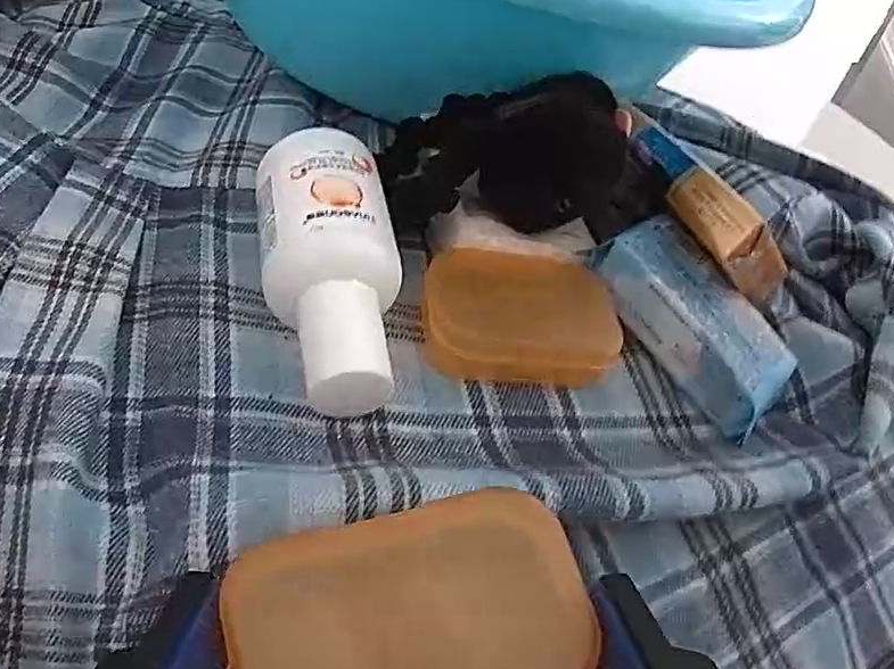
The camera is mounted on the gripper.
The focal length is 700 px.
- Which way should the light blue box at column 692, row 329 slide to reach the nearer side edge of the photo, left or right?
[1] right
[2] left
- [1]
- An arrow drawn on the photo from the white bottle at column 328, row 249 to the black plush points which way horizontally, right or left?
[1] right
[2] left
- [1]
